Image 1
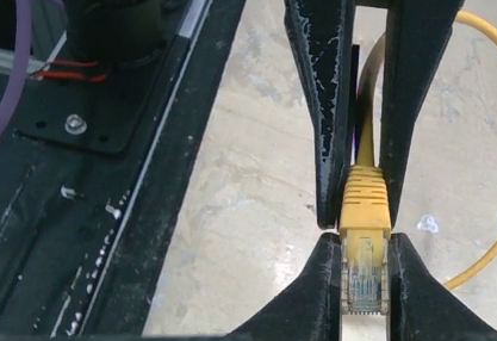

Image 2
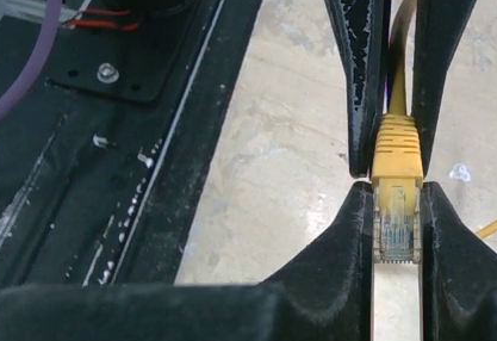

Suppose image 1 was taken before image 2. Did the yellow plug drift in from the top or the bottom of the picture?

The bottom

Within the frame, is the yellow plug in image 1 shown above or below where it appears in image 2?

Below

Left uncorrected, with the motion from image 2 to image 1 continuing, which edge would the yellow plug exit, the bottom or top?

Bottom

